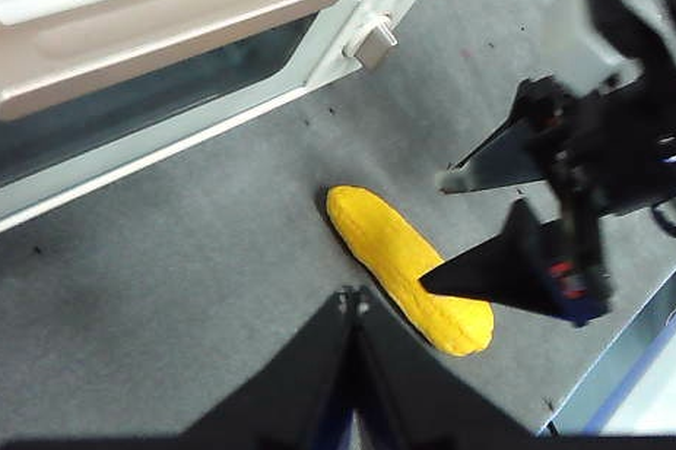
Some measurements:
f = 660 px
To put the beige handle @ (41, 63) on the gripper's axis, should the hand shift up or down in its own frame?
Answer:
up
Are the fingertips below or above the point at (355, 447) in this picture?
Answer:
above
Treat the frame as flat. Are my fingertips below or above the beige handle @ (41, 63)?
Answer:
below
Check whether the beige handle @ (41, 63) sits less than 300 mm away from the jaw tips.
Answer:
yep
